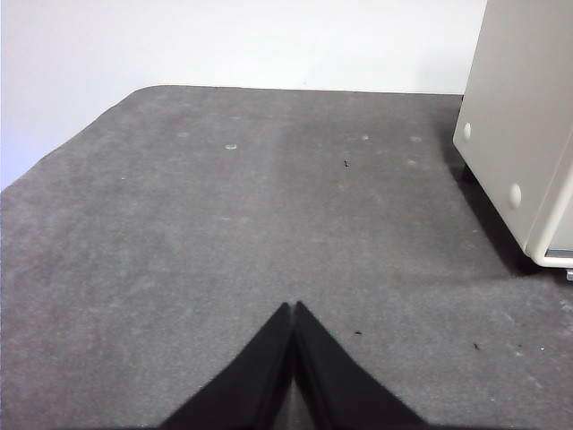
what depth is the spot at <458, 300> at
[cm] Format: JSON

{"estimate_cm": 29.0}

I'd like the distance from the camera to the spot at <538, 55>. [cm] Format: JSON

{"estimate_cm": 27.7}

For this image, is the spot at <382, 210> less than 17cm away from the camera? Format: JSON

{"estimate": false}

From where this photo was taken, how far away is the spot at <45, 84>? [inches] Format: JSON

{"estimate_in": 28.1}

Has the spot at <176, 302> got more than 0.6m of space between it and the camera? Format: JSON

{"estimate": false}

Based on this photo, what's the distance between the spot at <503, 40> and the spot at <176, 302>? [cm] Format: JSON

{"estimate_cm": 32.6}

